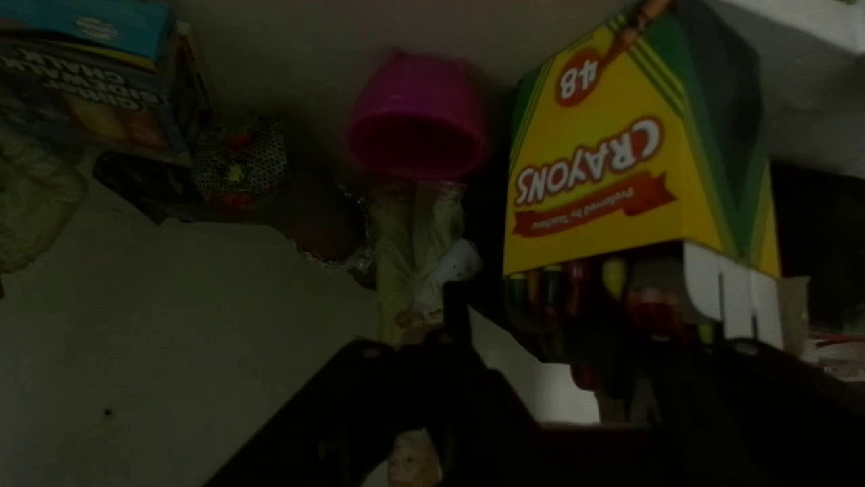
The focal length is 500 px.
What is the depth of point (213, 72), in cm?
21.7
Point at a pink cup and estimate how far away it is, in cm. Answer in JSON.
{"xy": [401, 130], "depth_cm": 21.7}
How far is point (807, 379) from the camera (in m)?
0.107
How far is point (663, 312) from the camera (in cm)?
14.1
